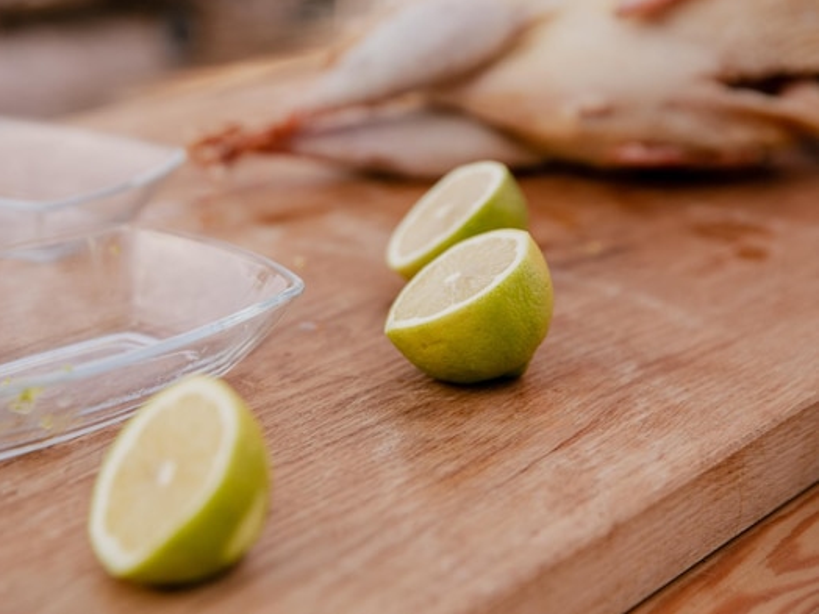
What's the cut lime half located at (182,486)'s width? Answer in a sentence. I'd put it at 5.0 cm.
How far is the cut lime half located at (182,486) from me, looking through this camera? Answer in a sentence. I'd say 39.8 cm.
